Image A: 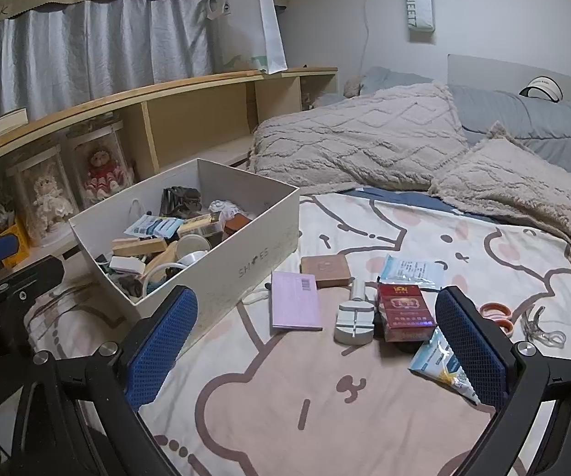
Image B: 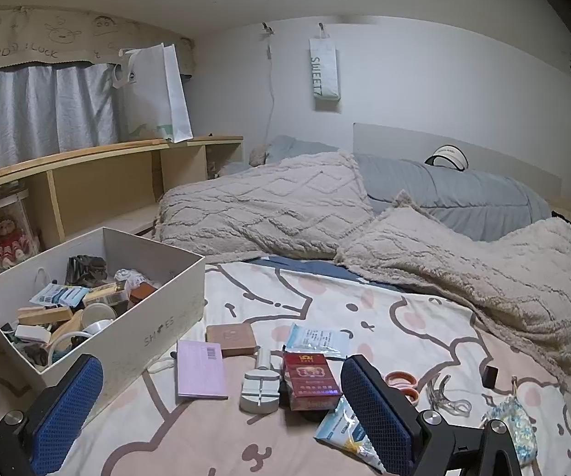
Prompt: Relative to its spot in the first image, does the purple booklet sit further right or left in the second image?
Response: left

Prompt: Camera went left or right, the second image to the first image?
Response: left

